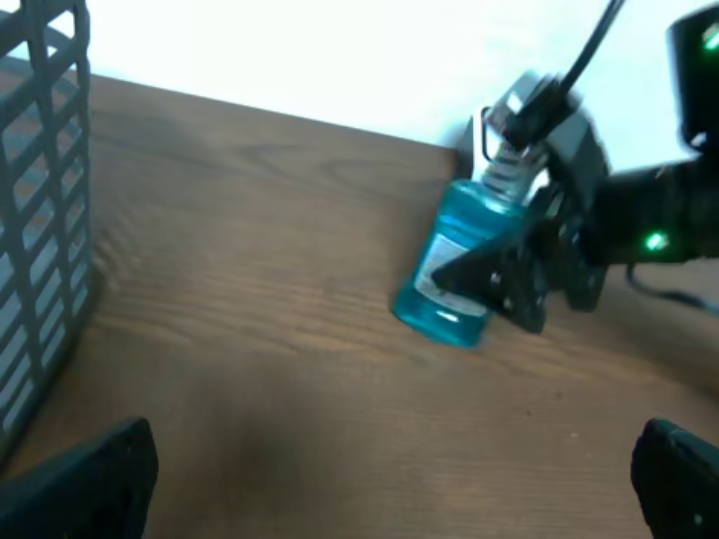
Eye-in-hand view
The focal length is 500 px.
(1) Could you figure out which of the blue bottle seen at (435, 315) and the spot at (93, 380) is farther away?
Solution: the blue bottle seen at (435, 315)
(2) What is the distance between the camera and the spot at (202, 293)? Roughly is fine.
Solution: approx. 39 cm
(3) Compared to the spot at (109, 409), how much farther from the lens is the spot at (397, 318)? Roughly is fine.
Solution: approx. 11 cm
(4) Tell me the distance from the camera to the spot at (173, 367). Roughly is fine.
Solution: approx. 34 cm
